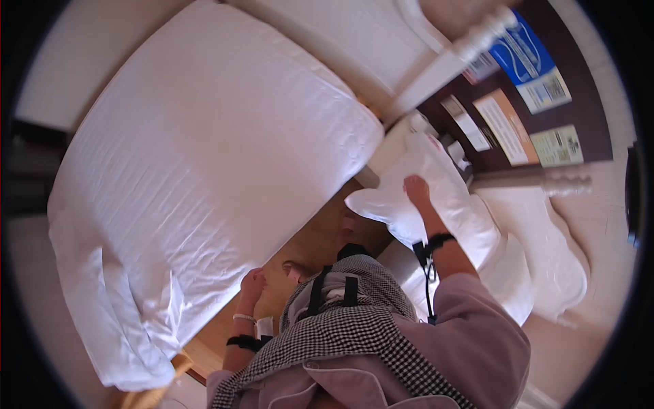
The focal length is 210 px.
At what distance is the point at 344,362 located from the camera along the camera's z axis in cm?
17.6

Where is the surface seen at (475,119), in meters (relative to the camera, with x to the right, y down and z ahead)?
(0.572, -0.285, 0.600)

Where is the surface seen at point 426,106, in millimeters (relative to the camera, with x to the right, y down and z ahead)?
(444, -382, 768)

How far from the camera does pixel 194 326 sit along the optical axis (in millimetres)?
641

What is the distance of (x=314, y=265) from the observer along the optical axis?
1244 mm

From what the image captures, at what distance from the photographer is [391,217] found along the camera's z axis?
29.92 inches

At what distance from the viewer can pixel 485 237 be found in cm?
71.7

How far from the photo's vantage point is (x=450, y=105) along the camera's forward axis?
2.110ft

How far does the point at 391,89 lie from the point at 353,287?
0.810m

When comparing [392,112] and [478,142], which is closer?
[478,142]

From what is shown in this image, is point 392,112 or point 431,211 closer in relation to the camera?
point 431,211

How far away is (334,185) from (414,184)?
0.317 meters

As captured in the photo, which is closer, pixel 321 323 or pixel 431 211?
pixel 321 323

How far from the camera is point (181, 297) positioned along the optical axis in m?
0.638

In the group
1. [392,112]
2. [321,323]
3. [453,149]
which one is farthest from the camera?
[392,112]

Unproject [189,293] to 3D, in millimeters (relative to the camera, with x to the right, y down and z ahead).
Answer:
(-549, 402, 651)

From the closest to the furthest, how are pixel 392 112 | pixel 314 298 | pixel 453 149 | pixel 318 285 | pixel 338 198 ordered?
pixel 314 298
pixel 318 285
pixel 453 149
pixel 392 112
pixel 338 198

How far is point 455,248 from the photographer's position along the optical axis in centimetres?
38.1

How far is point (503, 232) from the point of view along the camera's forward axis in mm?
810

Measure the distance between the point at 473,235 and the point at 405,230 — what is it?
1.029ft

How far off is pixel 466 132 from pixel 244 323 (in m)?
1.008

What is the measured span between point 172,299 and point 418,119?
4.366 ft

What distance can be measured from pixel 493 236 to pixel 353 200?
731 millimetres
